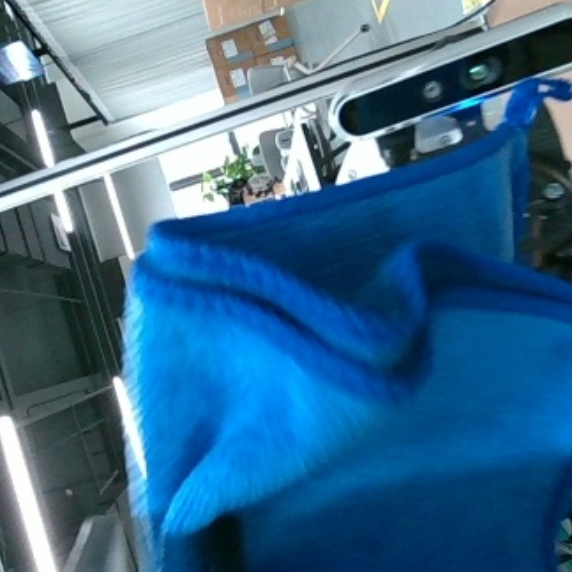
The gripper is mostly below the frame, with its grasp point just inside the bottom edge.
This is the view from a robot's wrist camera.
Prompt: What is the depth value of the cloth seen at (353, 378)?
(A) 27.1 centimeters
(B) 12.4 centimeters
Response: B

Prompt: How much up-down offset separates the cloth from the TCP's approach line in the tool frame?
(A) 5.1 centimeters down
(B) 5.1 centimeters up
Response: B

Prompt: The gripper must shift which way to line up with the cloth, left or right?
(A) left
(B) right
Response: B

